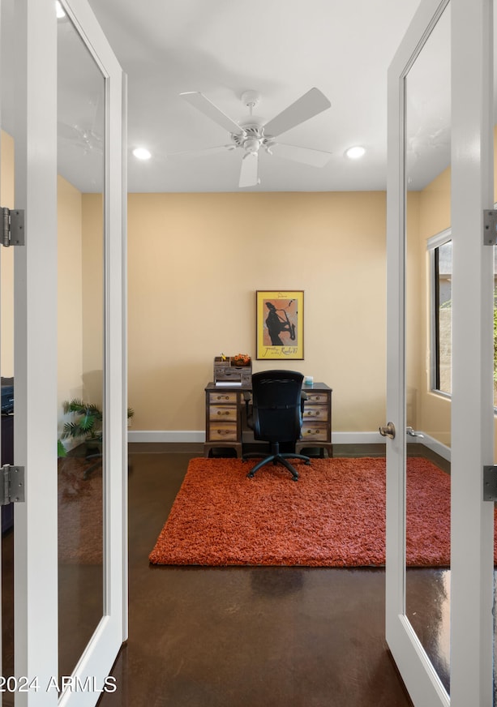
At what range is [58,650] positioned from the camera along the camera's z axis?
3.60ft

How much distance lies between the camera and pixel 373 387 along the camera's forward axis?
466 centimetres

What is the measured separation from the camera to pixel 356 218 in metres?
4.59

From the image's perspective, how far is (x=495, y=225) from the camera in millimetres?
864

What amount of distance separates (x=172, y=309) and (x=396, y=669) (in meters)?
3.94

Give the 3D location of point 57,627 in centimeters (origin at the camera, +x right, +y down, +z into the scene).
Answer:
(-51, 73, 105)

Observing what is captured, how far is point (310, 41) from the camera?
7.19 feet

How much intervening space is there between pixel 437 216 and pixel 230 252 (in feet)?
12.1

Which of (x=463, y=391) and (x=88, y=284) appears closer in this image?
(x=463, y=391)

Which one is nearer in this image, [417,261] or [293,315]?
[417,261]

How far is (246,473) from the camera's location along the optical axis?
3597 mm

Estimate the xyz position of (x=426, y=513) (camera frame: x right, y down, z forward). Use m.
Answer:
(0.58, 0.52, 1.27)

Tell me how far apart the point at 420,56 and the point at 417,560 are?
165 cm

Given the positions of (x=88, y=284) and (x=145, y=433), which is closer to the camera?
(x=88, y=284)

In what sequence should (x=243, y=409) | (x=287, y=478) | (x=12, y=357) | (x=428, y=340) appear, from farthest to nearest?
1. (x=243, y=409)
2. (x=287, y=478)
3. (x=428, y=340)
4. (x=12, y=357)

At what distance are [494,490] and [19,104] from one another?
1.38 m

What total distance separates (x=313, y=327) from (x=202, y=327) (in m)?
1.33

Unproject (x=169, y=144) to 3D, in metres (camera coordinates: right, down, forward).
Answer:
(-0.68, -1.81, 3.38)

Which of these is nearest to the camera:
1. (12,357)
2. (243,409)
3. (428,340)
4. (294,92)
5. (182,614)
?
(12,357)

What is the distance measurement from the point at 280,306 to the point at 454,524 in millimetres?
3761

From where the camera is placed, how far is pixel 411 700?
135cm

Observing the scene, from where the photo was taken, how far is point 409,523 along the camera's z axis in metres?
1.38

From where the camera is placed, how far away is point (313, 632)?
1705 millimetres
